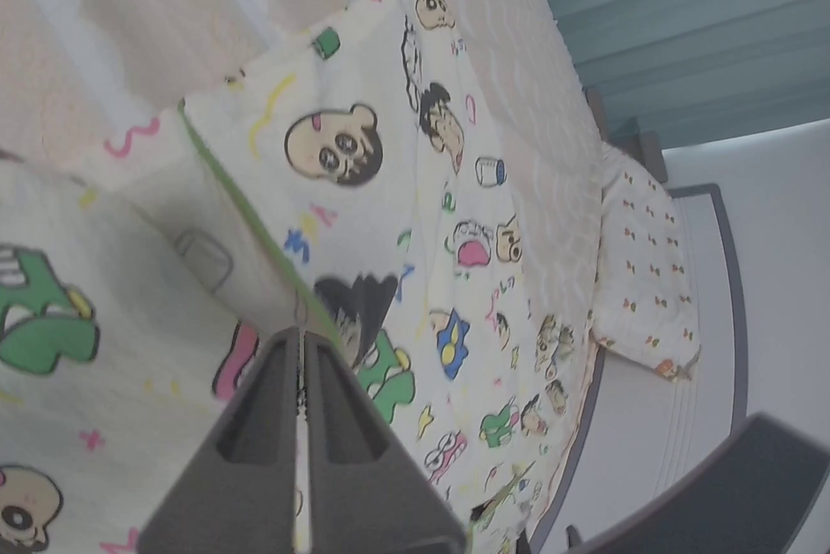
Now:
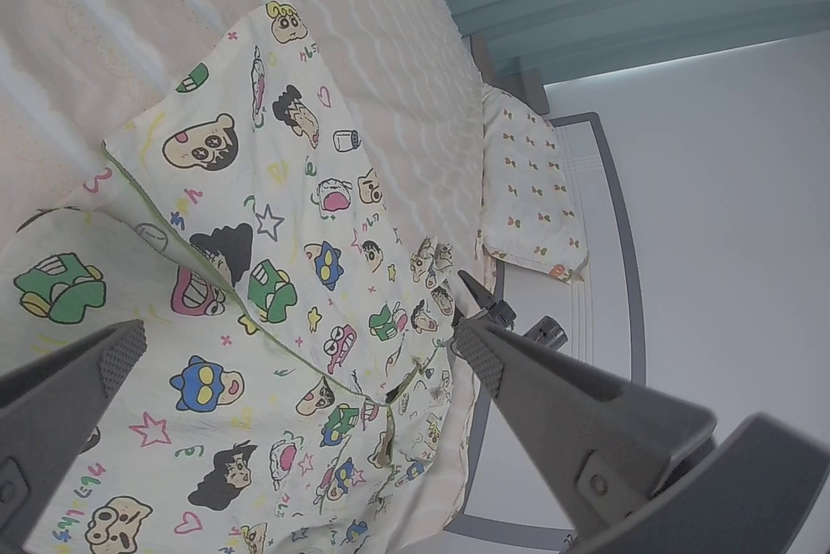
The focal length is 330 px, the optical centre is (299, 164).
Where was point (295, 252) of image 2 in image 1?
[421, 321]
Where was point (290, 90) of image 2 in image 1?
[435, 88]
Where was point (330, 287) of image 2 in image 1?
[451, 375]
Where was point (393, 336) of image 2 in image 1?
[505, 443]
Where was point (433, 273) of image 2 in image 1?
[554, 361]
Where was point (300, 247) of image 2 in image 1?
[426, 313]
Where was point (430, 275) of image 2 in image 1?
[552, 363]
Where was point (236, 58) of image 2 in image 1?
[378, 27]
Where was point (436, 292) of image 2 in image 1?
[551, 386]
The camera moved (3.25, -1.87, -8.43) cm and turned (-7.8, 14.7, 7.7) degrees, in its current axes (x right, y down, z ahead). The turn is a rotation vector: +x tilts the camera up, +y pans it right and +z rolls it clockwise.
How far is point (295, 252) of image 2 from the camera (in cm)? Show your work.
In image 1: (421, 321)
Lens distortion: too large to triangulate
Depth by eye ≈ 27.0 cm
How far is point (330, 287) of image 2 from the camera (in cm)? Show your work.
In image 1: (451, 375)
Lens distortion: too large to triangulate
Depth by eye ≈ 29.9 cm
